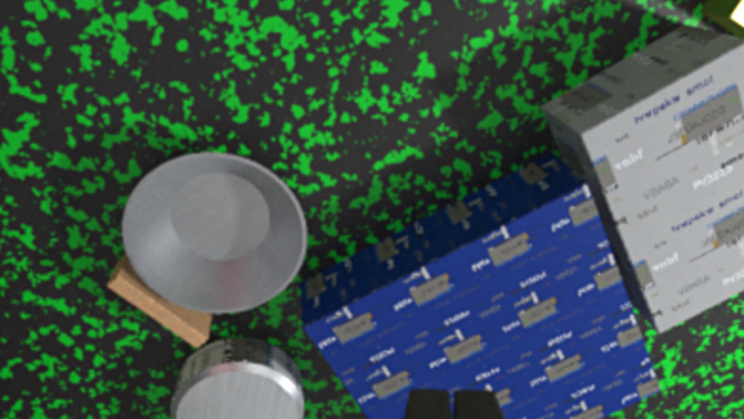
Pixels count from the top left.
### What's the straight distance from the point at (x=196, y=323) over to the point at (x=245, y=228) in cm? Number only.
7

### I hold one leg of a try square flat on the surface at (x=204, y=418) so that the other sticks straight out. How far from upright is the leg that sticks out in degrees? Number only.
0

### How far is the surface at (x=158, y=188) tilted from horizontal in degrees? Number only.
55

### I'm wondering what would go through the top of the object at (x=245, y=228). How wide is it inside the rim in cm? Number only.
10

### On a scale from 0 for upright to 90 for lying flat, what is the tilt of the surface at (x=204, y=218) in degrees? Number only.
90

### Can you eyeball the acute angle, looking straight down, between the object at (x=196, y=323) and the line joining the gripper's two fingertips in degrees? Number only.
48

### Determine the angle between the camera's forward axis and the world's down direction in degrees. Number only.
25

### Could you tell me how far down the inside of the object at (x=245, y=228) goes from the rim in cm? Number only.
3

